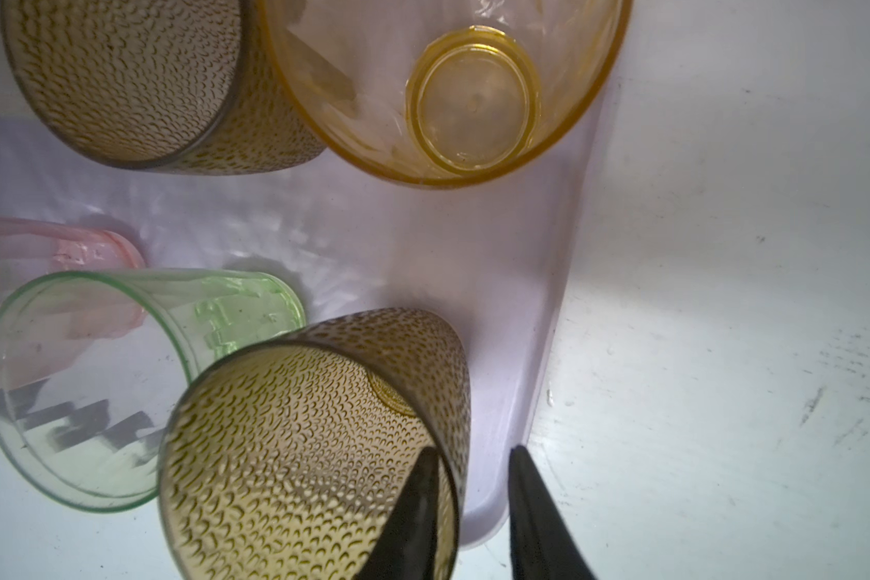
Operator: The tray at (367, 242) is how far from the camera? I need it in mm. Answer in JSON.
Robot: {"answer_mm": 175}
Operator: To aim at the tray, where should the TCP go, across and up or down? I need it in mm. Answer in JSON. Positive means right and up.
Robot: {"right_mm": -52, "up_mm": 18}
